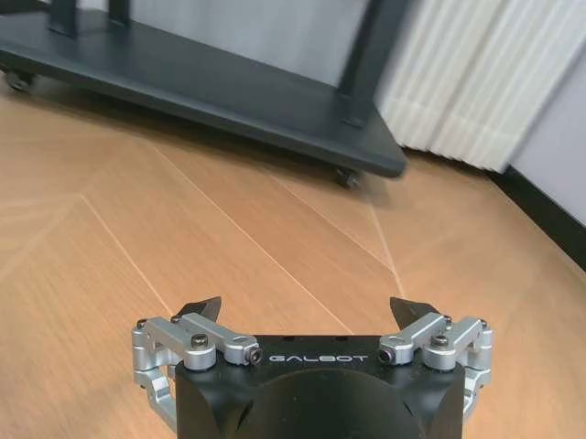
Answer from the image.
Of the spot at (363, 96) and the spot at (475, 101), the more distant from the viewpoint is the spot at (475, 101).
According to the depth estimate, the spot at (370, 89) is 56.1 centimetres from the camera.
